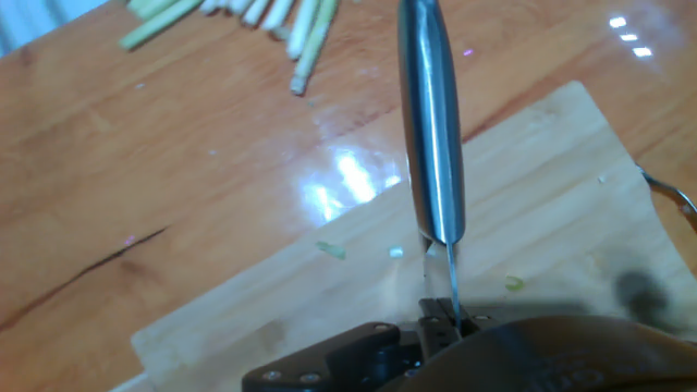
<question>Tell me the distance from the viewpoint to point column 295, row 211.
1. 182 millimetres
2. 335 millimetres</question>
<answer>2</answer>
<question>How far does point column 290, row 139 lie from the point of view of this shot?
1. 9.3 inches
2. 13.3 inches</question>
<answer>2</answer>
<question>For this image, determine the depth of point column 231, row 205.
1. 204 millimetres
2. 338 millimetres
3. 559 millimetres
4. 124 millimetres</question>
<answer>2</answer>
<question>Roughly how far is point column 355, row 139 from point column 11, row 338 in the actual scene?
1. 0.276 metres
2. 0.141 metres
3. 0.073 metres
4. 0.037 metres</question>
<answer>1</answer>
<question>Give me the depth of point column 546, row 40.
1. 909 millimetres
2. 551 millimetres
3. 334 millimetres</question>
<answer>3</answer>
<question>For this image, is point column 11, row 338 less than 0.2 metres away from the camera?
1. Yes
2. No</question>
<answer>2</answer>
